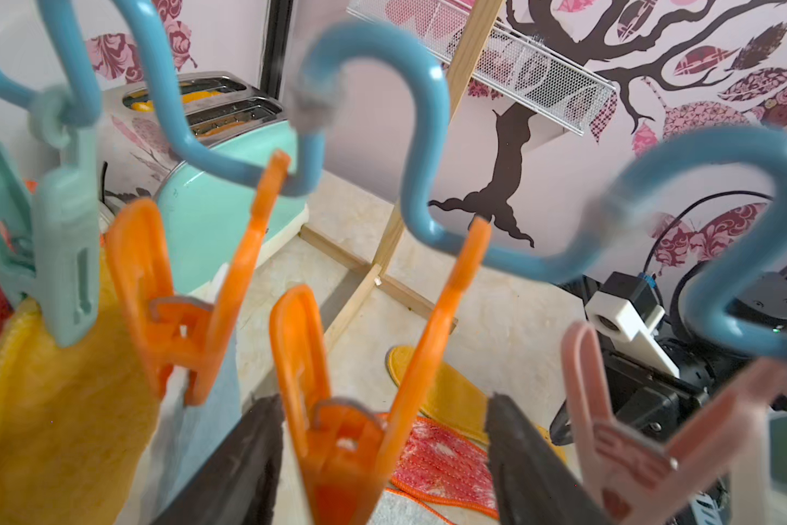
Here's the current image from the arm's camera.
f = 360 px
**The mustard yellow fleecy insole at 455,403 sits on which side of the fingers, left or right? Tell me briefly.**
Right, that's it.

**how far do the fingers have to go forward to get to the mustard yellow fleecy insole at 455,403
Report lengths in inches. Tell me briefly.**
The mustard yellow fleecy insole at 455,403 is 9.5 inches ahead.

